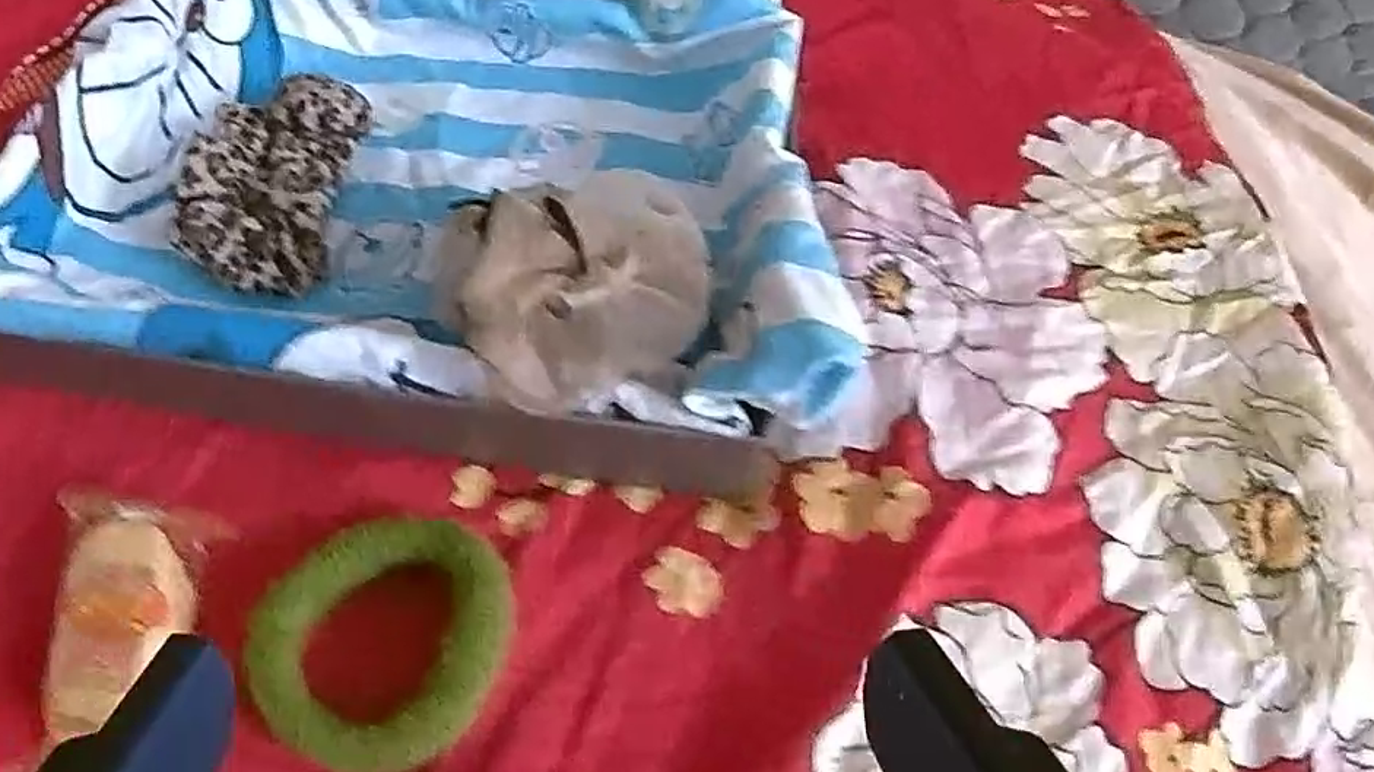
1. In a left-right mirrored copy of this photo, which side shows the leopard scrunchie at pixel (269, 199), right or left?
right
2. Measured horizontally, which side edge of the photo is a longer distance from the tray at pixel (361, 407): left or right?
right
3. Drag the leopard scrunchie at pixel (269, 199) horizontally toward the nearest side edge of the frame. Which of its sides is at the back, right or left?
right
